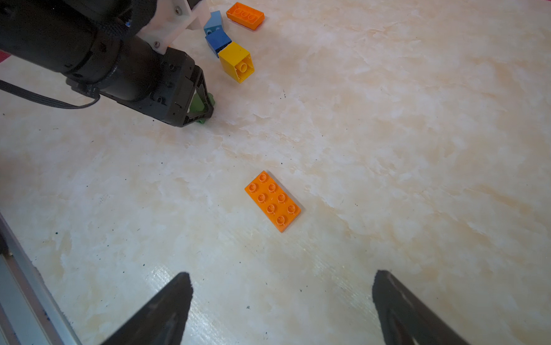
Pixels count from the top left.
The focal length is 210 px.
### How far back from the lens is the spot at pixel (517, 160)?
0.232 m

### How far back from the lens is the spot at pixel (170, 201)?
0.262 m

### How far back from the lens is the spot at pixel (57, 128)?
0.329 m

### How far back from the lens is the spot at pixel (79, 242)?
0.256 m

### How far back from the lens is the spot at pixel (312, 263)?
0.219 m

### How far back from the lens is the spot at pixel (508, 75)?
0.273 m

